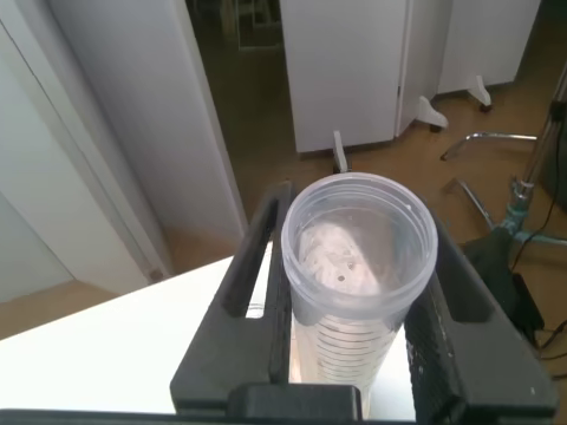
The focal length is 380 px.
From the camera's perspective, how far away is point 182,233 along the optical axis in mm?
1358

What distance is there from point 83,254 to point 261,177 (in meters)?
0.679

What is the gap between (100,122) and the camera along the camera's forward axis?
0.921m

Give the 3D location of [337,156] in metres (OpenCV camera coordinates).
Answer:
(0.209, -0.215, 1.469)

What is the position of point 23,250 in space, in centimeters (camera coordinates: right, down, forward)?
(-76.2, 11.3, 117.4)

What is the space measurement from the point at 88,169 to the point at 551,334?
46.36 inches

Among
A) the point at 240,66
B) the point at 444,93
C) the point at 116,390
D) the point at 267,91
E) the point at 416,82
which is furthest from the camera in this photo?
the point at 240,66

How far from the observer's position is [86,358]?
11.74 inches

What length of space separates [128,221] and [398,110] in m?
1.029

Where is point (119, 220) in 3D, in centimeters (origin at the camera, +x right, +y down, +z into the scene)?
(-37.5, 1.8, 91.1)

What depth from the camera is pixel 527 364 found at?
67 mm

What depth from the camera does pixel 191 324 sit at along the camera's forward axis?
1.008 ft

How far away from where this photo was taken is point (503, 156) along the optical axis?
1437mm

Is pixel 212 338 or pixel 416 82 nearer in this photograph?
pixel 212 338

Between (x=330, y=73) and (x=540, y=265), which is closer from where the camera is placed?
(x=540, y=265)

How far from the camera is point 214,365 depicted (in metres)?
0.072

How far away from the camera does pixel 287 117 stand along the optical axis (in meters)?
1.786

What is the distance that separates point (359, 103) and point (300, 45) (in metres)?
0.311

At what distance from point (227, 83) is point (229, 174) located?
1150mm

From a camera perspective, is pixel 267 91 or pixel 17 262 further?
pixel 267 91

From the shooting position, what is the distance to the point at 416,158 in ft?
4.875

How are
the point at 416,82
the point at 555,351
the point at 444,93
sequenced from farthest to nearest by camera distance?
the point at 444,93
the point at 416,82
the point at 555,351

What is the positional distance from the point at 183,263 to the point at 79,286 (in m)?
0.342
